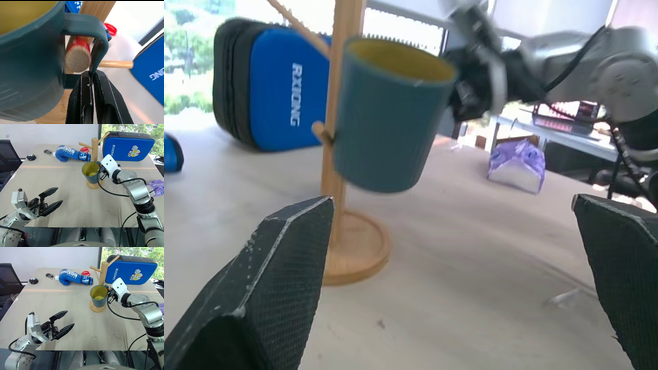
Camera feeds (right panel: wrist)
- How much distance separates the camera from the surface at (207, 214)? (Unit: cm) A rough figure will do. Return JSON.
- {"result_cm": 36}
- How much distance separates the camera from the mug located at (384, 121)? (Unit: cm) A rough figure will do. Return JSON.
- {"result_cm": 23}
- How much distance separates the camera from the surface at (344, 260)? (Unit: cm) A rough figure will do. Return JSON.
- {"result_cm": 31}
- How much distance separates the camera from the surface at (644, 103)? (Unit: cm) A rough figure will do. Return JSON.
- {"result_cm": 32}
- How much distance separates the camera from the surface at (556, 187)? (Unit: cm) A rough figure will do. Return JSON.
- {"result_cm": 64}
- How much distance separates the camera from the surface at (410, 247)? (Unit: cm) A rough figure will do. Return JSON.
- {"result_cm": 37}
